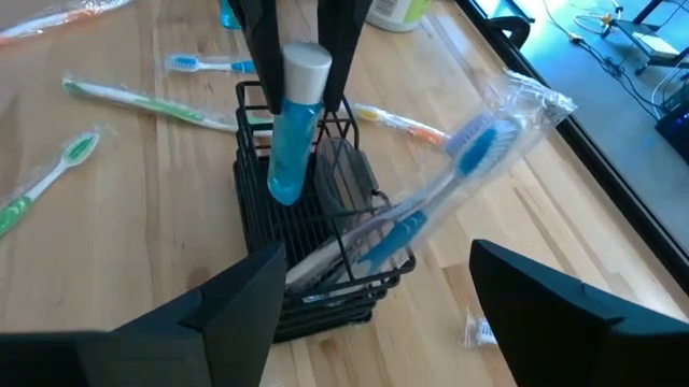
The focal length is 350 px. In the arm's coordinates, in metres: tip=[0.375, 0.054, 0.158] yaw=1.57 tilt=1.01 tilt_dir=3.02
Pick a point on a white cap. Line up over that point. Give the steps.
White cap: at (305, 66)
Where the gripper would land: (318, 360)
Error right in the image ≈ -0.032 m
Error up in the image ≈ 0.079 m
Image right, in the arm's axes = (cos(yaw), sin(yaw)) = (cos(1.57), sin(1.57)) = (0.001, 1.000)
Image up, in the arm's axes = (-sin(yaw), cos(yaw)) = (-1.000, 0.001)
Move = error right · image right + error up · image up = -0.032 · (0.001, 1.000) + 0.079 · (-1.000, 0.001) = (-0.079, -0.032) m
Goal = tip + move = (0.375, 0.054) + (-0.079, -0.032) = (0.296, 0.022) m
Length of the move = √((-0.079)² + (-0.032)²) = 0.085 m
Lined up to begin with (within 0.02 m)? 0.085 ≥ 0.02, so no
